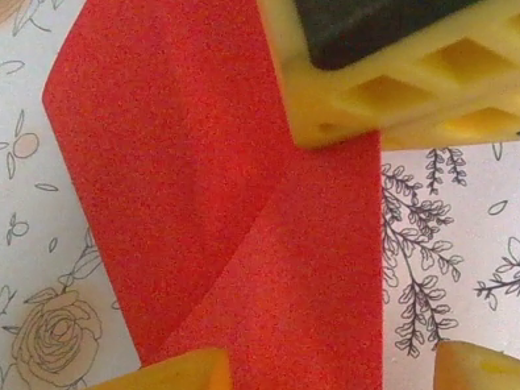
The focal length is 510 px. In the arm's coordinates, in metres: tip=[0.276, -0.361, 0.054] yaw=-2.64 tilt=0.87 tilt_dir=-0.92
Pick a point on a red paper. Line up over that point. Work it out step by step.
Red paper: pixel (229, 214)
Where the gripper would land: (339, 372)
Offset right in the image: about -0.032 m
Offset up in the image: about 0.041 m
Image right, in the arm's axes = (cos(yaw), sin(yaw)) = (cos(-2.64), sin(-2.64)) = (-0.877, -0.481)
Image up, in the arm's axes = (-sin(yaw), cos(yaw)) = (0.481, -0.877)
Move = offset right * image right + offset up * image up = -0.032 * (-0.877, -0.481) + 0.041 * (0.481, -0.877) = (0.048, -0.021) m
New position = tip + move = (0.276, -0.361) + (0.048, -0.021) = (0.324, -0.382) m
Length of the move = sqrt(0.048^2 + (-0.021)^2) = 0.052 m
Lined up already (within 0.02 m)? 0.052 >= 0.02, so no
